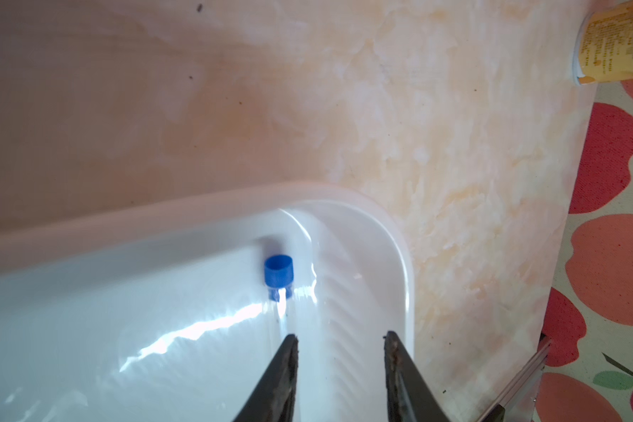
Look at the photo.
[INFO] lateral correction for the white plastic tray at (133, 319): Left.
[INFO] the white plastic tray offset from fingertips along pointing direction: 0.009 m.
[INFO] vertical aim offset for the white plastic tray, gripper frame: Up: 0.003 m.
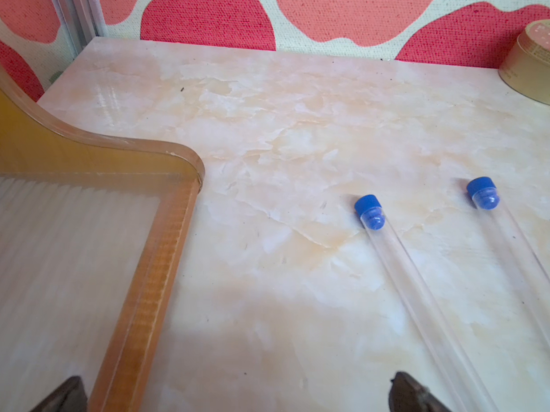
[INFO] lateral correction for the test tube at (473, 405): Right.
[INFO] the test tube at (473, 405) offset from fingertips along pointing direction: 0.028 m.
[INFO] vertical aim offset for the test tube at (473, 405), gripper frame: Down: 0.052 m.
